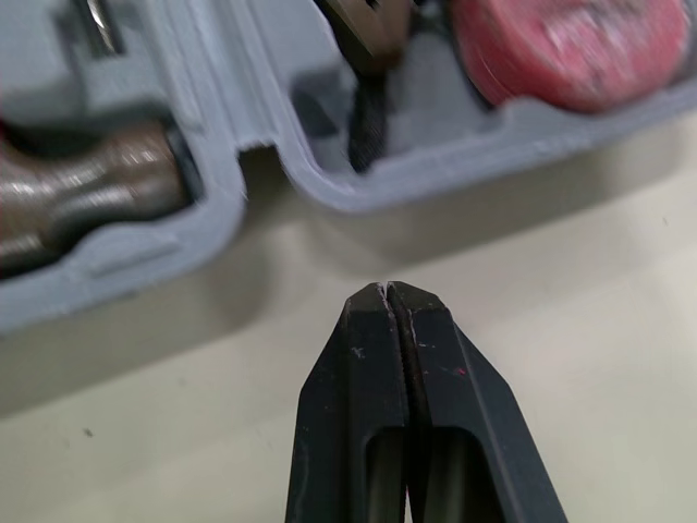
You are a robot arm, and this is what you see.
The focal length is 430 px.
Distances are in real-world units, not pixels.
| Euclidean distance point (463,287) to point (24,362) | 9.6 centimeters |
| Euclidean distance point (646,307) to point (194,135) | 11.7 centimeters |
| Euclidean distance point (23,388) to point (492,109) | 12.4 centimeters |
| measured depth of point (646,307) | 11.0 centimeters |
| camera proximity point (463,287) vs point (194,135) | Point (194,135) |
| point (382,327) distance from lens | 7.6 centimeters |
| point (24,362) vs point (492,109) farther | Point (492,109) |
